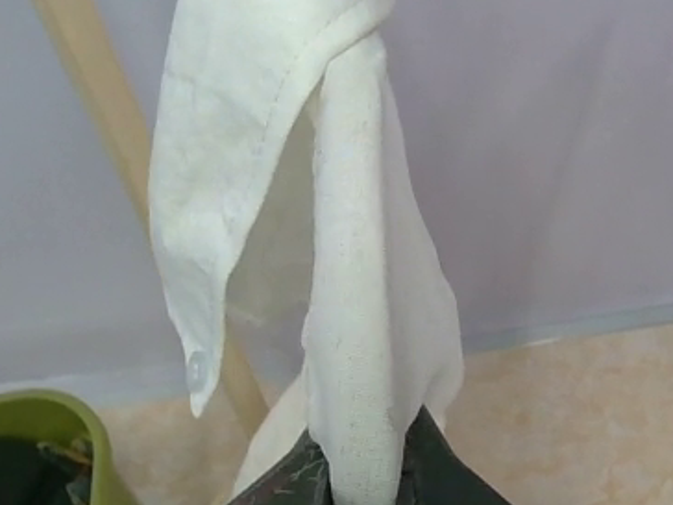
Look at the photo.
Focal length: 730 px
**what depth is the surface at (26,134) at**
56.1 cm.

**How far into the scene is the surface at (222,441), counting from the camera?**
68.5 cm or so.

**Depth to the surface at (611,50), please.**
It's 52.3 cm away.

